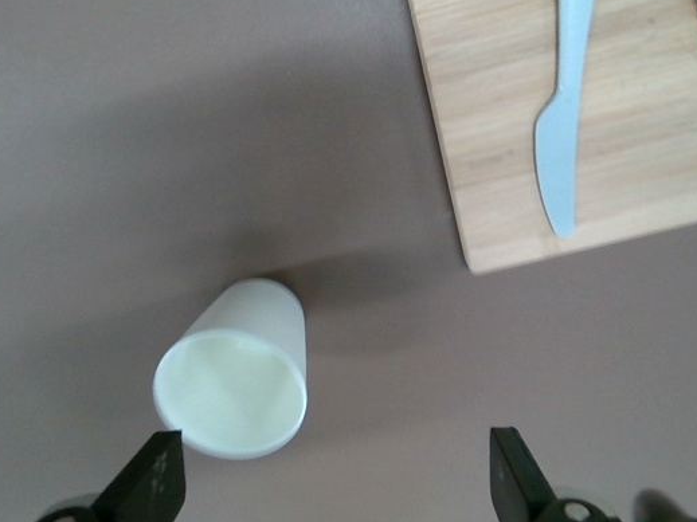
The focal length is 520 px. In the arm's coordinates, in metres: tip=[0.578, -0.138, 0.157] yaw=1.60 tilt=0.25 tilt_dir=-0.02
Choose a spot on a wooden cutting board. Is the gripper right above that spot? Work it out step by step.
Wooden cutting board: pixel (677, 152)
Spot straight below the gripper: (353, 249)
Gap right in the image: about 0.181 m
Gap up in the image: about 0.062 m
Image right, in the arm's axes = (cos(yaw), sin(yaw)) = (cos(1.60), sin(1.60)) = (-0.029, 1.000)
Image up, in the arm's axes = (-sin(yaw), cos(yaw)) = (-1.000, -0.029)
Move = gap right * image right + gap up * image up = 0.181 * (-0.029, 1.000) + 0.062 * (-1.000, -0.029) = (-0.067, 0.179) m
Goal = tip + move = (0.578, -0.138) + (-0.067, 0.179) = (0.511, 0.041) m
Distance to move = sqrt((-0.067)^2 + 0.179^2) = 0.191 m
Lined up (within 0.02 m)? 0.191 >= 0.02, so no
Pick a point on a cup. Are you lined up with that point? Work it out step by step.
Cup: pixel (228, 385)
Spot straight below the gripper: (353, 249)
Gap right in the image: about -0.074 m
Gap up in the image: about -0.071 m
Image right, in the arm's axes = (cos(yaw), sin(yaw)) = (cos(1.60), sin(1.60)) = (-0.029, 1.000)
Image up, in the arm's axes = (-sin(yaw), cos(yaw)) = (-1.000, -0.029)
Move = gap right * image right + gap up * image up = -0.074 * (-0.029, 1.000) + (-0.071) * (-1.000, -0.029) = (0.073, -0.072) m
Goal = tip + move = (0.578, -0.138) + (0.073, -0.072) = (0.651, -0.210) m
Distance to move = sqrt(0.073^2 + (-0.072)^2) = 0.103 m
Lined up (within 0.02 m)? 0.103 >= 0.02, so no
